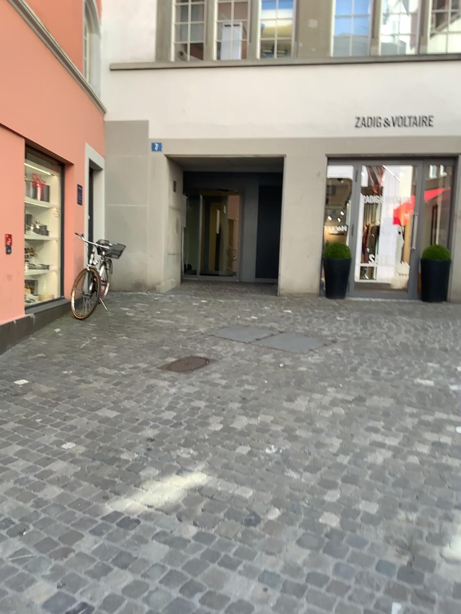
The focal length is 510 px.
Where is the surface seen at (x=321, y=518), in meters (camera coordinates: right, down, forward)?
(0.42, 0.98, 2.36)

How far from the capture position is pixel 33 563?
6.72ft

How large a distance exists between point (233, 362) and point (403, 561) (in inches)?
112

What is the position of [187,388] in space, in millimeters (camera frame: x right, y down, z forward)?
(-353, 666, 4086)

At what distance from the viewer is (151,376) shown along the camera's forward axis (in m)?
4.37

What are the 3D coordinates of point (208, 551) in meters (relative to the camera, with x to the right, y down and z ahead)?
(-0.09, 1.02, 2.12)

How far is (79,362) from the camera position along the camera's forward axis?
4.75 meters

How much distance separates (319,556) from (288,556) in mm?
128

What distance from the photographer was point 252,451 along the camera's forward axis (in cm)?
302

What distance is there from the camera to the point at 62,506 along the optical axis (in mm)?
2447

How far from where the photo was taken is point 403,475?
2.74m

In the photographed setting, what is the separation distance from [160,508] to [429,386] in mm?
2574

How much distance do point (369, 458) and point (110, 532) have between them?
1.49 m

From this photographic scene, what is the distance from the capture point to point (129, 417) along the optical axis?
350cm

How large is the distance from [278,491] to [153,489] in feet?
2.07

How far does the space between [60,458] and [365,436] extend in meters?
1.84

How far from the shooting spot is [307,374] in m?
4.45

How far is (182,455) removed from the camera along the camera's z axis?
2.95m
